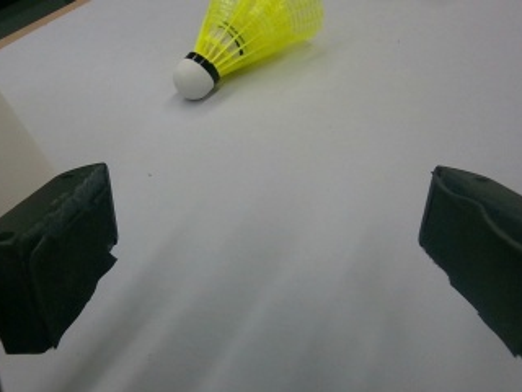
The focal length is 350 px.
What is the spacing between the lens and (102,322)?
0.14 m

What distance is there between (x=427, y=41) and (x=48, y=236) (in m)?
0.27

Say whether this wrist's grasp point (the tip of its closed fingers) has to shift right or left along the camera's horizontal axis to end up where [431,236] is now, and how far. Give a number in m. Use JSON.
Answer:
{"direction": "right", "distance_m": 0.039}

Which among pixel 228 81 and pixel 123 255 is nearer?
pixel 123 255

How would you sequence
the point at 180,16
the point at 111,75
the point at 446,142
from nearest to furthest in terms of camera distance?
the point at 446,142 → the point at 111,75 → the point at 180,16

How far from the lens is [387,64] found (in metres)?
0.24

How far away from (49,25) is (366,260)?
17.01 inches

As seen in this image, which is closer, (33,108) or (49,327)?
(49,327)

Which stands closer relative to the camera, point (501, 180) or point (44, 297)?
point (44, 297)

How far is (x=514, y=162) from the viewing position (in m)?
0.17

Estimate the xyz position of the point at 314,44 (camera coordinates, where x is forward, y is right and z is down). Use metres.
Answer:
(0.268, 0.040, -0.114)

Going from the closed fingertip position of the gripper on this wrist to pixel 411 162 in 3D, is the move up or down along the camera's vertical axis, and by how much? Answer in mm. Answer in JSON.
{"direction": "up", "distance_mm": 23}

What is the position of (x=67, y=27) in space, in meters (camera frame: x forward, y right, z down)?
(0.371, -0.211, -0.184)

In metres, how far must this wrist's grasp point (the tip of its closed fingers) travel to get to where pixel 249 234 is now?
0.05

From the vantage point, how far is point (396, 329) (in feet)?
0.40

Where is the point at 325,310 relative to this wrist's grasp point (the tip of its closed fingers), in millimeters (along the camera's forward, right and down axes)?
(16, 18, 35)

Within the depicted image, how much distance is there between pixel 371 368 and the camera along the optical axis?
115 mm

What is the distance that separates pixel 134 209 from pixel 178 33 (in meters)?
0.21

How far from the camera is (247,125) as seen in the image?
0.692 feet

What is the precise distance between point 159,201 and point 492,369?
0.15 m

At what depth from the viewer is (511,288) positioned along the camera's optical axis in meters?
0.07

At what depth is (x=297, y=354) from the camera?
0.393 ft

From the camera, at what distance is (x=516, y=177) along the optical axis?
0.16 meters

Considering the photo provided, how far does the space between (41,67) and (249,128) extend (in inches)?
8.97

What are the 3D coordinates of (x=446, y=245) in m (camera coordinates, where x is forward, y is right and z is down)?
(0.088, 0.045, 0.012)

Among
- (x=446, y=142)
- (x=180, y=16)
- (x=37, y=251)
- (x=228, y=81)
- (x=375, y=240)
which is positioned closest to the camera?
(x=37, y=251)
